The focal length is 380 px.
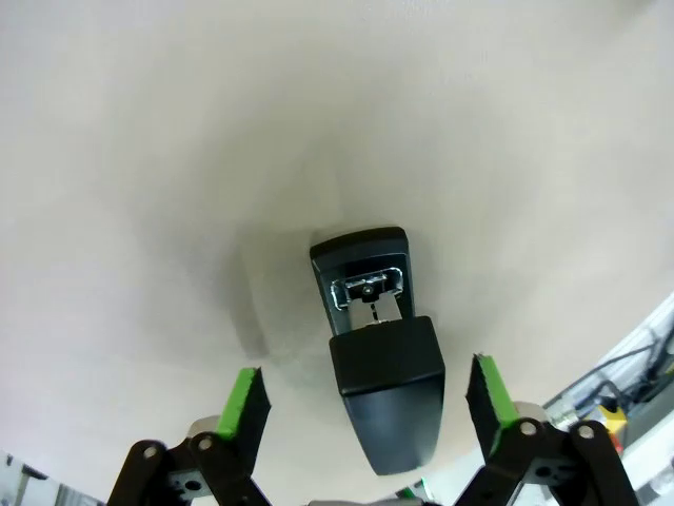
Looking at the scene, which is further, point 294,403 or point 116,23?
point 294,403

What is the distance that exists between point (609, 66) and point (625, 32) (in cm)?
1.8

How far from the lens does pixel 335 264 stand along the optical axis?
0.409 feet

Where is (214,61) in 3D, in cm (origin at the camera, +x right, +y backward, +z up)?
(-3.6, -9.1, 5.8)

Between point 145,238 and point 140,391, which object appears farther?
point 140,391

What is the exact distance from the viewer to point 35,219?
0.349 feet

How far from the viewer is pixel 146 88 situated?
0.299 ft

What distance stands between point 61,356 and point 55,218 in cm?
7.7

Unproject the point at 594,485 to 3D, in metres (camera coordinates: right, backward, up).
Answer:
(0.062, -0.069, -0.053)

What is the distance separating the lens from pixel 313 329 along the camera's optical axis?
0.496ft

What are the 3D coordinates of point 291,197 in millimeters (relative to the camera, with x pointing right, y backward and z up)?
(-17, -118, 23)

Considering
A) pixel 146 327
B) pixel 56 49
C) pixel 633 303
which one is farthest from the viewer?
pixel 633 303

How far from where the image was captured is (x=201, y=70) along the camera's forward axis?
3.60 inches

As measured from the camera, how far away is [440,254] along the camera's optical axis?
0.453 feet

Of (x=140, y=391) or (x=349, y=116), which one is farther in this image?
(x=140, y=391)

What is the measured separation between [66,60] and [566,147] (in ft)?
0.557

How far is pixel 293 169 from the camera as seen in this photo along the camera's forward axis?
0.113 meters

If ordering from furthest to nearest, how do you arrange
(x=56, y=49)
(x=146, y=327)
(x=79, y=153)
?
(x=146, y=327), (x=79, y=153), (x=56, y=49)

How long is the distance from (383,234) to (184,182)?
0.219 feet

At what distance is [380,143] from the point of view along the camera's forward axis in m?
0.112

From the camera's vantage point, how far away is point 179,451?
9.5cm

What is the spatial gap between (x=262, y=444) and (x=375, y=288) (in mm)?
127

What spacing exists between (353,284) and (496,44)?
0.092 meters
